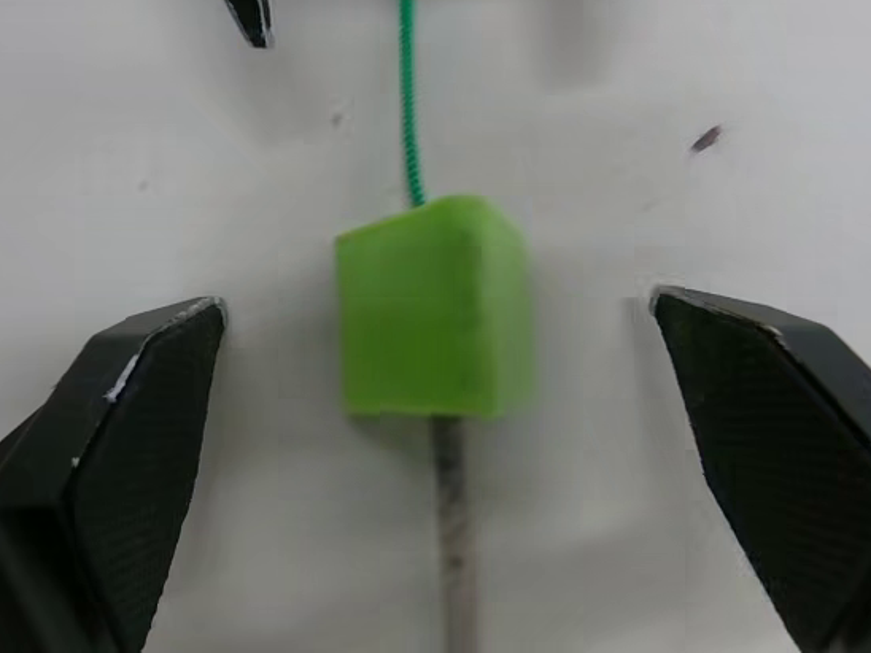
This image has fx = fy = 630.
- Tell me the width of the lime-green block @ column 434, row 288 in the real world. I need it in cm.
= 3
